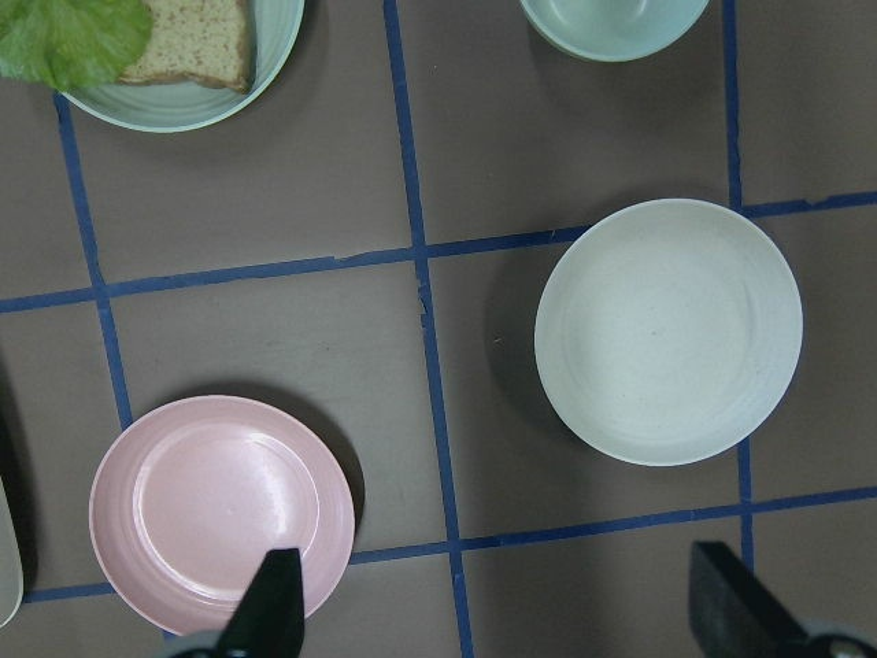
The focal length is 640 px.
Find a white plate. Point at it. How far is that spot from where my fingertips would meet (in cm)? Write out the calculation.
Where the fingertips would meet: pixel (491, 559), depth ≈ 16.0 cm
White plate: pixel (668, 318), depth ≈ 49.1 cm
Ahead = object depth - fingertip depth = 49.1 - 16.0 = 33.1 cm
Right of the fingertips ≈ 16.2 cm
Down from the fingertips ≈ -6.7 cm
Straight-line distance = sqrt(ahead^2 + right^2 + down^2) = sqrt(33.1^2 + 16.2^2 + (-6.7)^2) = 37.5 cm
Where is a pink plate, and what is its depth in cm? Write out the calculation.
Location: (217, 480)
Opposite edges: (90, 531), (348, 490)
Size in the image = sqrt((348 - 90)^2 + (531 - 490)^2) = 261 px
True size ≈ 19.7 cm
Depth = focal length * true size / size in the image = 640 * 19.7 / 261 = 48.3 cm
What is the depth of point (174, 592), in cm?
50.9
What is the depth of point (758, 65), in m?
0.469
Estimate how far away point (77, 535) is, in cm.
51.3
